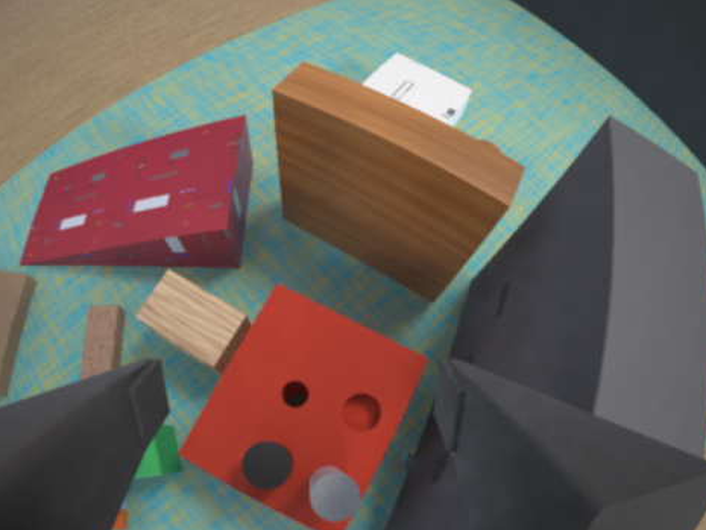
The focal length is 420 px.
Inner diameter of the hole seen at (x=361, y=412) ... 1.9 centimetres
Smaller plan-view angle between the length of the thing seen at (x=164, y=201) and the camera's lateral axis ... 0 degrees
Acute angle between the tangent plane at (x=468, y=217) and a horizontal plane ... 90 degrees
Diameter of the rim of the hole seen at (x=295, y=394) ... 1.3 centimetres
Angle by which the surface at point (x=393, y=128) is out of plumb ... 90 degrees
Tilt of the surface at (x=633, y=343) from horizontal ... 0 degrees
